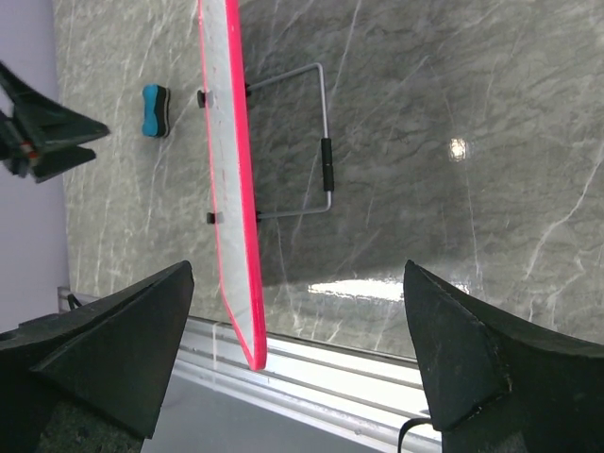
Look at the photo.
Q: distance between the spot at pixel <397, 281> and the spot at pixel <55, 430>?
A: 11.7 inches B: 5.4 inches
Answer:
A
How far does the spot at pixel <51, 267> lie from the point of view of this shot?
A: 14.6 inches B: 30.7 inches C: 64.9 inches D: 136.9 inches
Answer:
B
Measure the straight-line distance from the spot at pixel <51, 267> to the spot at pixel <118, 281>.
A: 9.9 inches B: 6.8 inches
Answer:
A
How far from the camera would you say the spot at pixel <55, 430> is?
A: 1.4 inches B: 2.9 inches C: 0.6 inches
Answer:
B
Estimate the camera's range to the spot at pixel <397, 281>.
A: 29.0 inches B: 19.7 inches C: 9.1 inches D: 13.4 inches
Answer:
D
